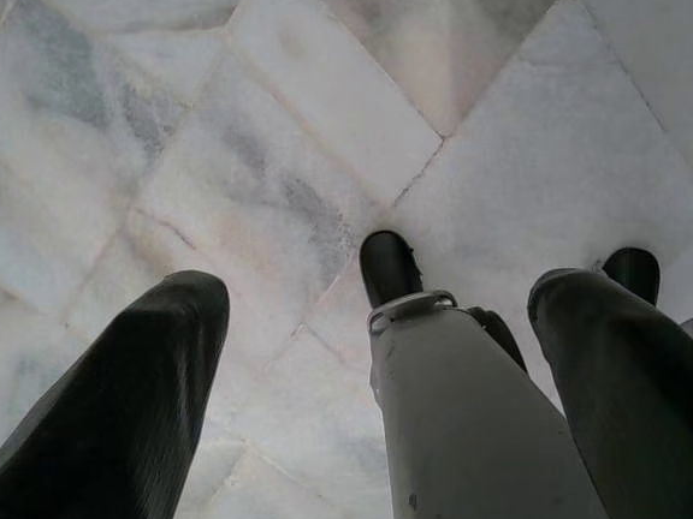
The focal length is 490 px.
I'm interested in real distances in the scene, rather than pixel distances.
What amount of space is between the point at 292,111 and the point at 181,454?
583mm

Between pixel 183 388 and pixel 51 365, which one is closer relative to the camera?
pixel 183 388

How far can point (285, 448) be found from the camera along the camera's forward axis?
0.698 meters

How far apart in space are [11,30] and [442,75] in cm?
55.1

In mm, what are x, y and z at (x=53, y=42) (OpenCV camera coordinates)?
(-374, -278, 626)

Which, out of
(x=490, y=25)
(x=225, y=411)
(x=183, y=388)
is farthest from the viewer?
(x=225, y=411)

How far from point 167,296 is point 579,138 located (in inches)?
24.48

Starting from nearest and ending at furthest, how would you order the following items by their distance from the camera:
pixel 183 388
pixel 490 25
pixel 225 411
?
pixel 183 388 < pixel 490 25 < pixel 225 411

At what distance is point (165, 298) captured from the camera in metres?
0.083

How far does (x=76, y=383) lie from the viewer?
63 mm

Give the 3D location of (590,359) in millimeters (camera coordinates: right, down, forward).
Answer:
(41, 17, 80)

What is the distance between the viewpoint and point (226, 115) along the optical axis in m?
0.623

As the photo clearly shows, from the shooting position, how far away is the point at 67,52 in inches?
24.65

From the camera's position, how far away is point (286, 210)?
637mm

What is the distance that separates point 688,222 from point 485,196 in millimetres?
254

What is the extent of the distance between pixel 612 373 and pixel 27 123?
0.761 m

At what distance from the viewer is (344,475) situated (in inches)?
27.52

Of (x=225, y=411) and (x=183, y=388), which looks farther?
(x=225, y=411)

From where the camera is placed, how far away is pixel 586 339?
0.267ft

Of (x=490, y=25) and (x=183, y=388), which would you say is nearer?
(x=183, y=388)

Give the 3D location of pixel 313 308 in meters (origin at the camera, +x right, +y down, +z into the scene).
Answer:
(-0.043, 0.066, 0.656)

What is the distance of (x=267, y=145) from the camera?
2.052 feet

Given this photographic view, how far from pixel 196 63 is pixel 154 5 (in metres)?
0.086
